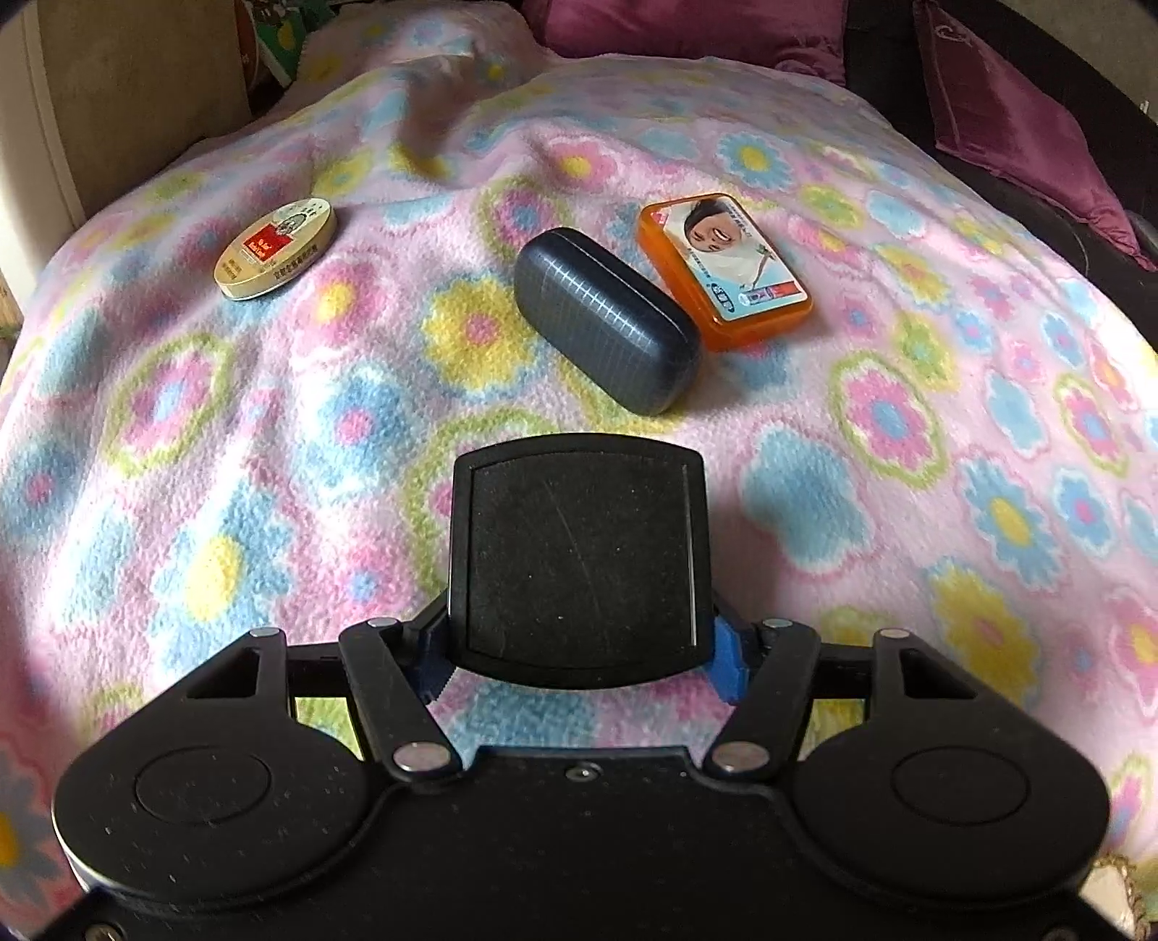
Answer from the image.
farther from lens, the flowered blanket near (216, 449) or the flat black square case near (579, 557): the flowered blanket
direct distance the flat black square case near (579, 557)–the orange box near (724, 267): 7 inches
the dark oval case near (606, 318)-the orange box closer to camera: the dark oval case
